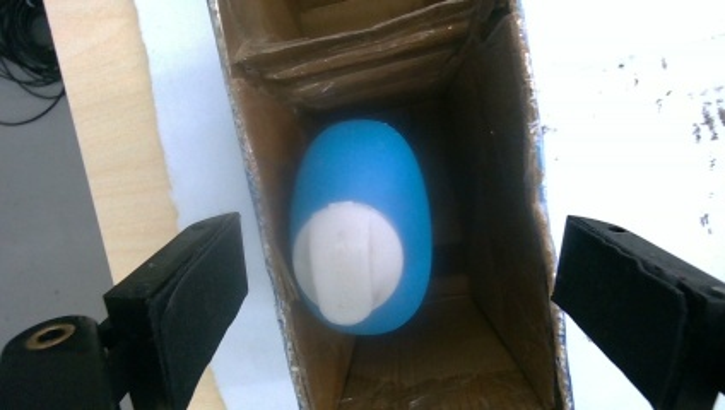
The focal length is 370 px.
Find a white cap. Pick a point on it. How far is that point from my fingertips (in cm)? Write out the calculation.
Where the fingertips would meet: at (394, 230), depth ≈ 11.4 cm
White cap: at (347, 246), depth ≈ 10.4 cm
Forward = object depth - fingertip depth = 10.4 - 11.4 = -1.0 cm
Right of the fingertips ≈ -1.4 cm
Down from the fingertips ≈ 0.4 cm
Straight-line distance = √(forward² + right² + down²) = √((-1.0)² + (-1.4)² + 0.4²) = 1.8 cm
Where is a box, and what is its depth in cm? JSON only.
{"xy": [474, 356], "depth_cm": 19.4}
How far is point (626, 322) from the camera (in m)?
0.07
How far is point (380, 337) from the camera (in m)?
0.24
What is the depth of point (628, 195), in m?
0.29
